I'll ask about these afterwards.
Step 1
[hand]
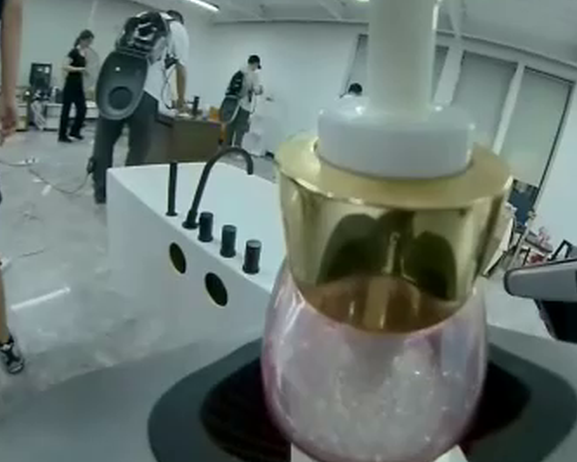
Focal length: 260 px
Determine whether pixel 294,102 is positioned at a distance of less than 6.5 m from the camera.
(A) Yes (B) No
(A) Yes
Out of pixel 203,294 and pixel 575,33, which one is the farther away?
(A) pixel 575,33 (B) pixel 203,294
(A) pixel 575,33
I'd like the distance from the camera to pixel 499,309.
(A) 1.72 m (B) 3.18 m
(A) 1.72 m
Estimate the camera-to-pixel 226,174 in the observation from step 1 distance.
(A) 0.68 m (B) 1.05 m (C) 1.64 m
(C) 1.64 m
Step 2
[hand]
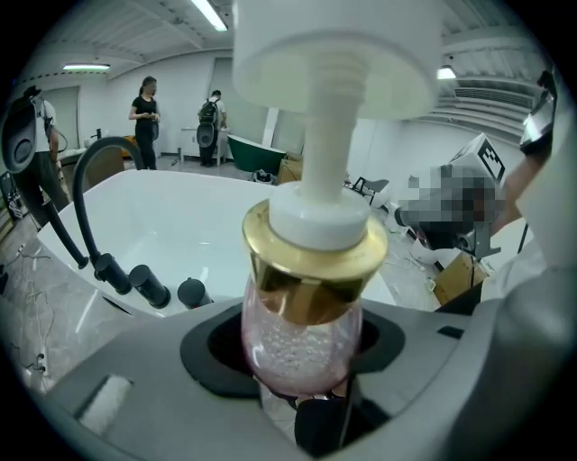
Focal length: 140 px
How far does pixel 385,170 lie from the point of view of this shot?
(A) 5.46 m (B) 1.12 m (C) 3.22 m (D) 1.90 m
(C) 3.22 m
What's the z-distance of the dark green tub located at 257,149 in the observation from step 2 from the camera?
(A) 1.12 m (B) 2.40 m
(B) 2.40 m
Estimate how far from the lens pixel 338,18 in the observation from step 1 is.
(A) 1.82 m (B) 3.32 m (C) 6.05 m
(B) 3.32 m
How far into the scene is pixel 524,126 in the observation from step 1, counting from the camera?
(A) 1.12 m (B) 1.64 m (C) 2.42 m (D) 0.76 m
(C) 2.42 m
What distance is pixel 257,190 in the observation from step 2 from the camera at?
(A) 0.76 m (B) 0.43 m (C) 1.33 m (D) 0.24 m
(A) 0.76 m
